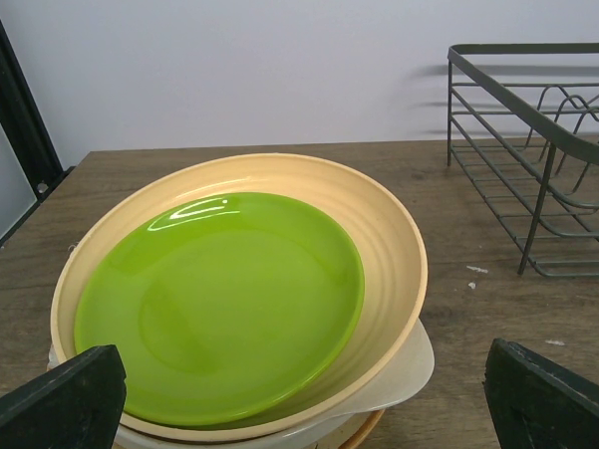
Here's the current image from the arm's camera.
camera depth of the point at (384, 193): 24cm
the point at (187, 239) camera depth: 25cm
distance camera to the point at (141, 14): 39cm
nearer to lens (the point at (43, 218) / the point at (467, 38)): the point at (43, 218)
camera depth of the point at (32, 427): 6cm
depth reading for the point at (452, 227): 33cm
